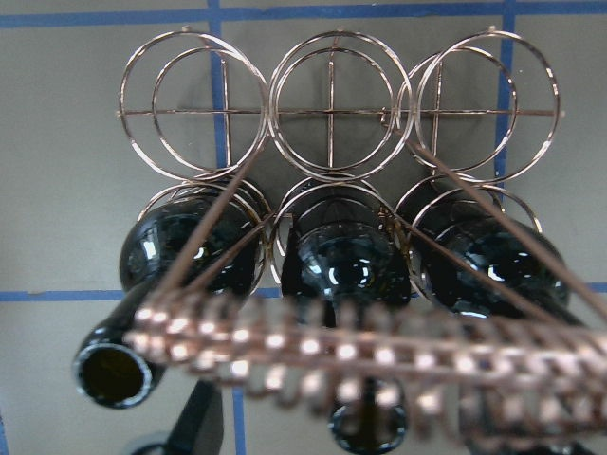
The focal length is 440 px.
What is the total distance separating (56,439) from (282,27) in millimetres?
453

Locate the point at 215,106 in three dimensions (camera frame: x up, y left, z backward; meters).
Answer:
(0.098, 0.078, -0.364)

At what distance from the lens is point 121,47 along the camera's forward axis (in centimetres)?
35.5

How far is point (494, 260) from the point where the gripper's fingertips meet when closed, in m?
0.110

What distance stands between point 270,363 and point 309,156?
0.300 metres

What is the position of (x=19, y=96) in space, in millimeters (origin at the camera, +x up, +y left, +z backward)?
(107, 242, -364)

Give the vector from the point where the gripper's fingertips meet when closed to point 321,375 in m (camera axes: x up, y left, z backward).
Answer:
(0.029, 0.008, 0.068)

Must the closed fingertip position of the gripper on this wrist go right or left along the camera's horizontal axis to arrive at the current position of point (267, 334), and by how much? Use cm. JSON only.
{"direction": "left", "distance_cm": 1.9}

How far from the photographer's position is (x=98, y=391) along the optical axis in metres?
0.144

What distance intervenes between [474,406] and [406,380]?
0.030 metres

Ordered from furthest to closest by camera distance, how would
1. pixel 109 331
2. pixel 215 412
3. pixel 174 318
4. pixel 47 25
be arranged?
1. pixel 47 25
2. pixel 109 331
3. pixel 215 412
4. pixel 174 318

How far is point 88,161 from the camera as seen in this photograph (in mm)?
376

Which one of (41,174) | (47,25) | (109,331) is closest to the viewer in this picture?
(109,331)

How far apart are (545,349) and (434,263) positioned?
6.30 inches

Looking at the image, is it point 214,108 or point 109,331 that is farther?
point 214,108

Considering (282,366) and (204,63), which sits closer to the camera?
(282,366)

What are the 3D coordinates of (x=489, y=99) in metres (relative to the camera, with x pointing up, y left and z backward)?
(0.104, -0.149, -0.361)

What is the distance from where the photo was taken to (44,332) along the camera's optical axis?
0.414 metres

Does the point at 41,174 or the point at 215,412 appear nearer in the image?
the point at 215,412

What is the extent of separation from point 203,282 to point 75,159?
25.1 centimetres

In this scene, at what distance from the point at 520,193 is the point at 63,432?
1.627 feet

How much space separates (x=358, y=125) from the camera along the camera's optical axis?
36.4cm

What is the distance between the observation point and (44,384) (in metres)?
0.427

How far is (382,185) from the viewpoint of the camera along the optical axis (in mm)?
375

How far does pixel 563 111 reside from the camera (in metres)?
0.360

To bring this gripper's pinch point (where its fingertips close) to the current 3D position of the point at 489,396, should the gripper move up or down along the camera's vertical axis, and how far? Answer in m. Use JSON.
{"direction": "up", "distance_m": 0.019}

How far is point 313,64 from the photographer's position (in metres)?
0.355
